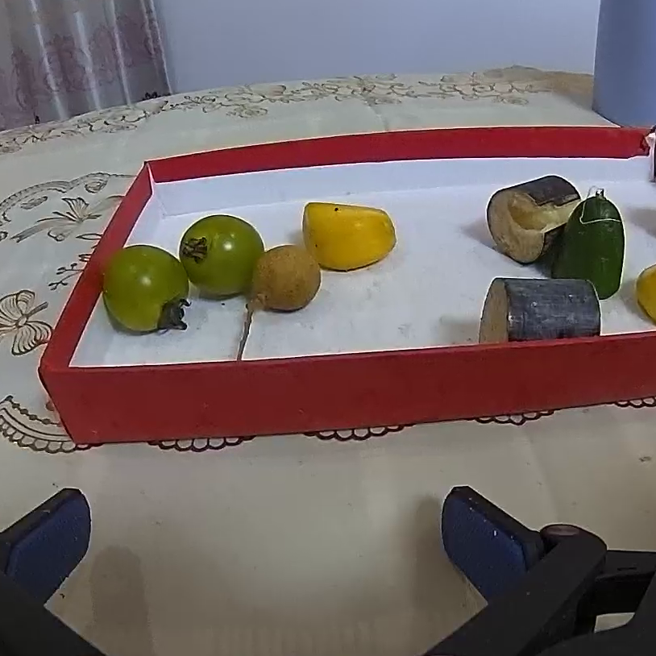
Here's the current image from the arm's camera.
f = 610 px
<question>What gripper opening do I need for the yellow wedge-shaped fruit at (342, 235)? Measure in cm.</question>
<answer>Something like 2.9 cm.</answer>
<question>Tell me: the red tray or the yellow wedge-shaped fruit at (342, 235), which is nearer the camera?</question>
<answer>The red tray is the nearer one.</answer>
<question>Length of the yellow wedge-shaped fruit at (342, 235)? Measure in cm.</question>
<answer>It's 4.1 cm long.</answer>
